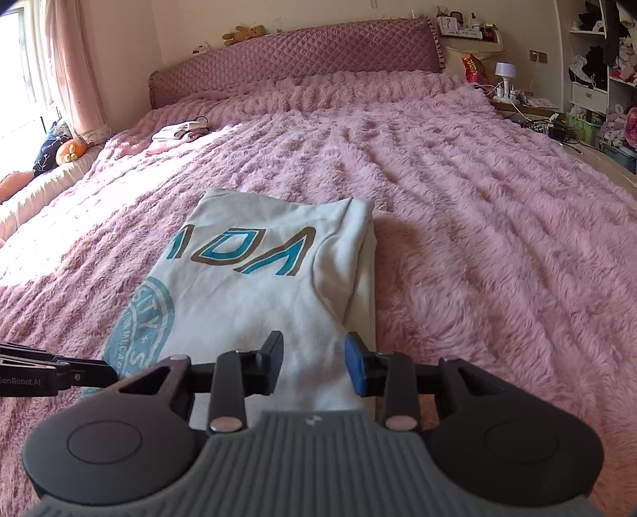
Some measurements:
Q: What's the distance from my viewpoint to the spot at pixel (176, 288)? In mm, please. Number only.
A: 262
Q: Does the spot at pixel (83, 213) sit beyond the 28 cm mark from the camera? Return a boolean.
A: true
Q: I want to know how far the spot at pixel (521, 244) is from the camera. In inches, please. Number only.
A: 9.9
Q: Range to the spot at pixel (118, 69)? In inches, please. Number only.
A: 53.0
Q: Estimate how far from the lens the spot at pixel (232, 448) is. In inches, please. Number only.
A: 1.9
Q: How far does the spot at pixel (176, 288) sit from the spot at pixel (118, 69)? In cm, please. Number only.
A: 211.0
